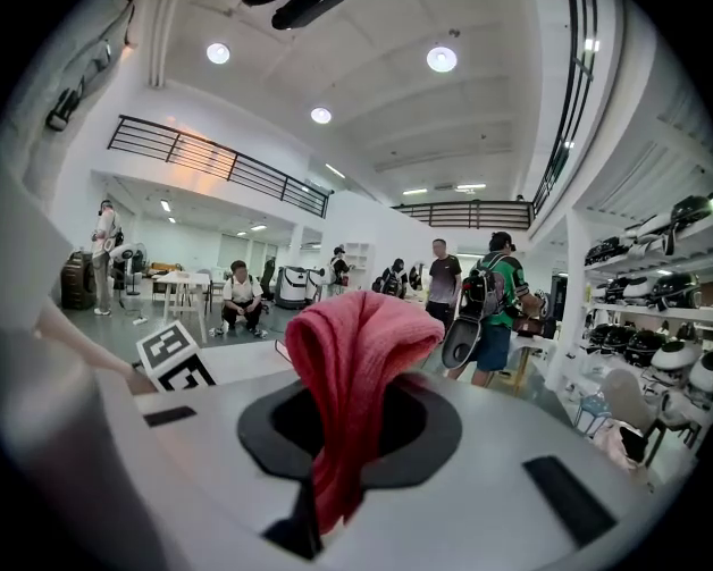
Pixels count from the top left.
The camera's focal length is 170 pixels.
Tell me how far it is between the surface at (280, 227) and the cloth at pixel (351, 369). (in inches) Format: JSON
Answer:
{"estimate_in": 210.7}
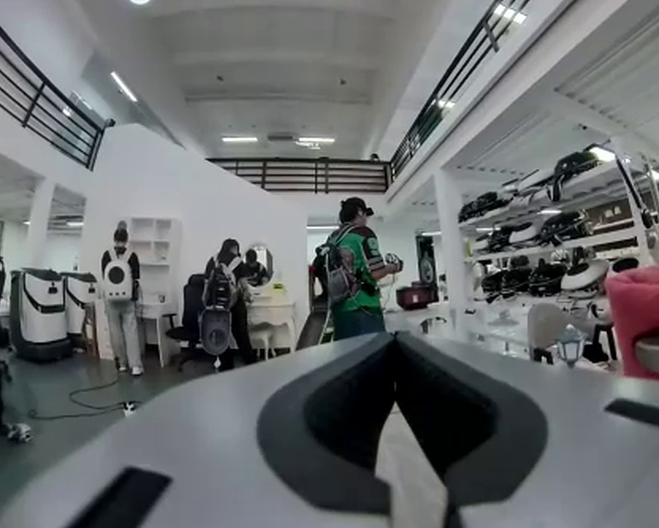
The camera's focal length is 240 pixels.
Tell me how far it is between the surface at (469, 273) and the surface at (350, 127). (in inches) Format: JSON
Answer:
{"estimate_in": 208.0}
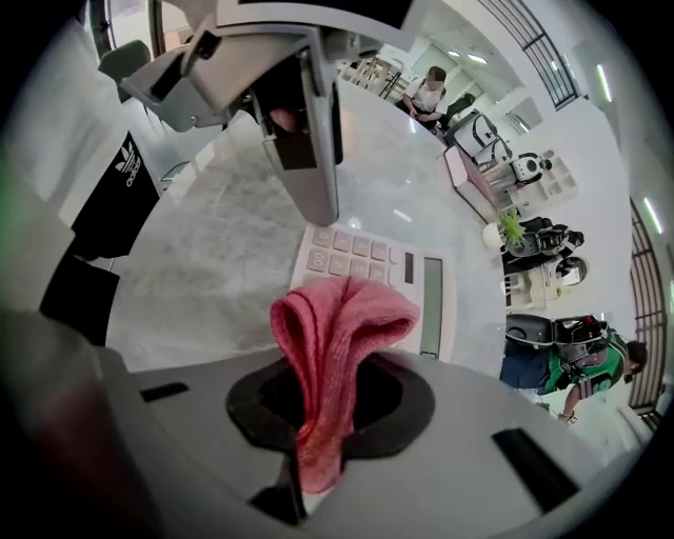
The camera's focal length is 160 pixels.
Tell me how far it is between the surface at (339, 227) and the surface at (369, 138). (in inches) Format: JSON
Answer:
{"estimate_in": 7.9}
